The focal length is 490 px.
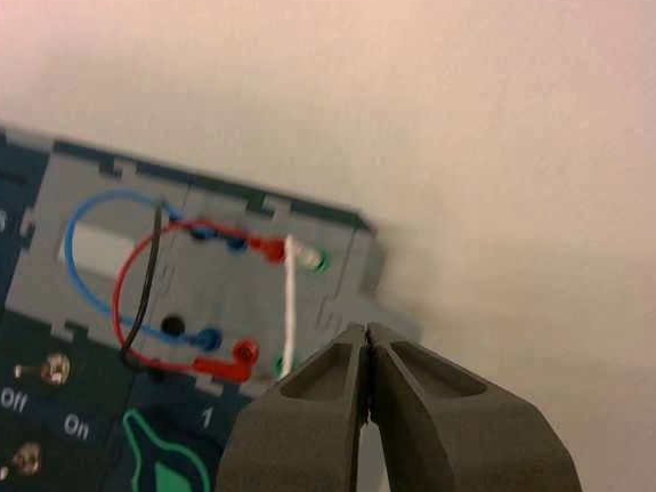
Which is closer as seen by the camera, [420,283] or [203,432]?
[203,432]

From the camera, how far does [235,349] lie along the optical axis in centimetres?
25.6

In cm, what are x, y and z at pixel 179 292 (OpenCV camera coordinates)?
(-8.3, 2.6, 27.1)

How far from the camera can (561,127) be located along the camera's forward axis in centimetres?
30.1

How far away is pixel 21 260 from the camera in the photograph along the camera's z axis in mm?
297

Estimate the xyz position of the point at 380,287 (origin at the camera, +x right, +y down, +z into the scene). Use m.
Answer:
(0.034, 0.026, 0.309)

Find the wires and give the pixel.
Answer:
(119, 288)

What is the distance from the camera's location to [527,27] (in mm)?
314

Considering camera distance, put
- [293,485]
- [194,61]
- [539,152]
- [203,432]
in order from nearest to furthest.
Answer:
1. [293,485]
2. [203,432]
3. [539,152]
4. [194,61]

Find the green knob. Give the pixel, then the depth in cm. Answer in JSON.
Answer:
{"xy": [163, 480], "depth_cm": 23.7}

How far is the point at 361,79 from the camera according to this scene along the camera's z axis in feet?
1.109

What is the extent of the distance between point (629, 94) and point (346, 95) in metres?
0.178

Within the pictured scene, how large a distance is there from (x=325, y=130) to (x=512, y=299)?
167 millimetres

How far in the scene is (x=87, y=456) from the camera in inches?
10.68

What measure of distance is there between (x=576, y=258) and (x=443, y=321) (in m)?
0.087

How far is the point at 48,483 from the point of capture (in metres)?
0.274

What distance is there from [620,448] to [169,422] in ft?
0.810

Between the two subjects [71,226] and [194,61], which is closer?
[71,226]

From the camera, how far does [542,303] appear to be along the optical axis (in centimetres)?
28.5
